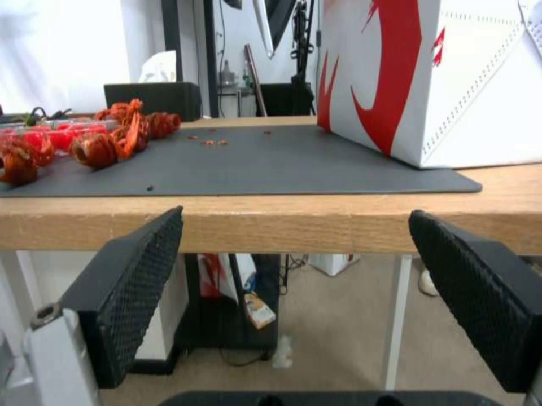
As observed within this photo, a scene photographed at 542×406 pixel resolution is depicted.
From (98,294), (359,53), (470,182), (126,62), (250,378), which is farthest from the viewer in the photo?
(250,378)

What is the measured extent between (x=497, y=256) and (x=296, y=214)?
10.8 cm

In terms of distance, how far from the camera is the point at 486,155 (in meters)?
0.244

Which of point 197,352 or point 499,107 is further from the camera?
point 197,352

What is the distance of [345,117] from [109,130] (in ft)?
1.036

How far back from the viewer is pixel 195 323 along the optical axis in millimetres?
1219

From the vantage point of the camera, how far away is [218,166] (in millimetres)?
280

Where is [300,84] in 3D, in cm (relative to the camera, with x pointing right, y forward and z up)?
(20.5, 205.3, 66.7)

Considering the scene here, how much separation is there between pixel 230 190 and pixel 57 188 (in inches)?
5.91

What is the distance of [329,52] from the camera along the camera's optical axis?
410mm

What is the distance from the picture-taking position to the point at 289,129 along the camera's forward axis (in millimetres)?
509

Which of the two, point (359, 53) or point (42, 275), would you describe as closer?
point (359, 53)

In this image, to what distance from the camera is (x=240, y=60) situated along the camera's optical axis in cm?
274.5

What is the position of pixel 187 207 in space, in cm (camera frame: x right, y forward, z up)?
(-5.9, 18.9, -0.2)

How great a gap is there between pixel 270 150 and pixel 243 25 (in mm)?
2666

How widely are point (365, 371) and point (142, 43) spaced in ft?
3.939

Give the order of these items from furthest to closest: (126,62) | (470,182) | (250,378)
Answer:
(250,378) → (126,62) → (470,182)

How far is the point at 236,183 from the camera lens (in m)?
0.228

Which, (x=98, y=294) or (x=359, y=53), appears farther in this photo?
(x=359, y=53)

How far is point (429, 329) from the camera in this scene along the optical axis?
4.027 feet

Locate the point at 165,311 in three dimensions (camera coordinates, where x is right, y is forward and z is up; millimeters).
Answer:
(-434, 1104, -328)

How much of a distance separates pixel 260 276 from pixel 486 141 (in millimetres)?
1316

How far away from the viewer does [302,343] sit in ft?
3.923
